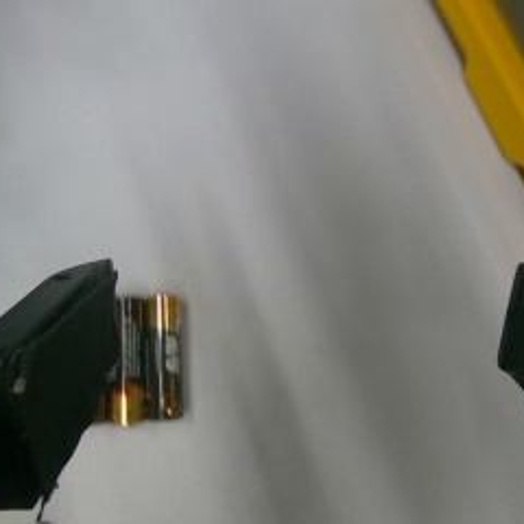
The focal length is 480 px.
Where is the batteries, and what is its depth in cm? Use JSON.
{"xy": [151, 356], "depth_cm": 18.7}
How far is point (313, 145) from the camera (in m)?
0.229
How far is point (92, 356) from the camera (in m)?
0.082
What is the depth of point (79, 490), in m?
0.183
